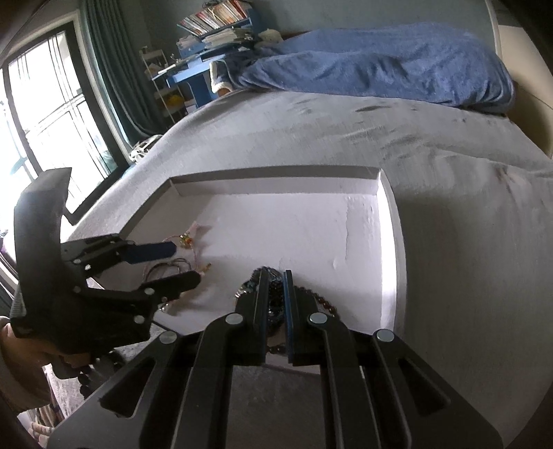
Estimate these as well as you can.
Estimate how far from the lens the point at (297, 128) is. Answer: 16.3 inches
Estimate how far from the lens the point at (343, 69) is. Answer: 24.9 inches
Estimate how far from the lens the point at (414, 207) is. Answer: 7.6 inches
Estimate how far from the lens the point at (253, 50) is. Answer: 36.6 inches
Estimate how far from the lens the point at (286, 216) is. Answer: 8.7 inches
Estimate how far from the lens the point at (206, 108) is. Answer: 27.4 inches
